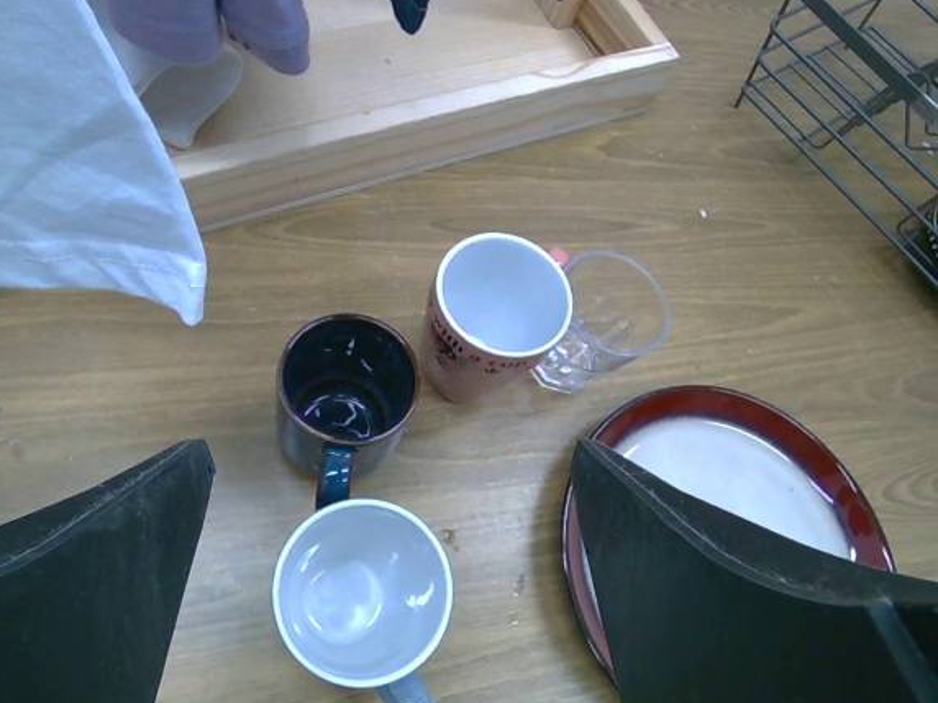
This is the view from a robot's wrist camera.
Operator: Always grabbing the rightmost remaining item in view, which of the pink mug at <499, 312> or the dark mug at <348, 385> gets picked second?
A) the dark mug
B) the pink mug
Robot: A
Operator: Hauling the pink mug at <499, 312> over to the dark mug at <348, 385>, which side of the pink mug at <499, 312> is the leading side, right or left?
A) right
B) left
Robot: B
